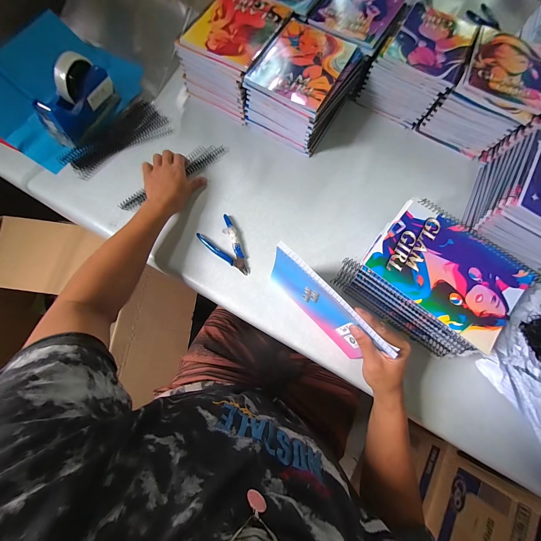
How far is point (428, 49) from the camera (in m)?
0.511
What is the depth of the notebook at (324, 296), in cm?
38.0
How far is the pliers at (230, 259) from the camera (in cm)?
47.5
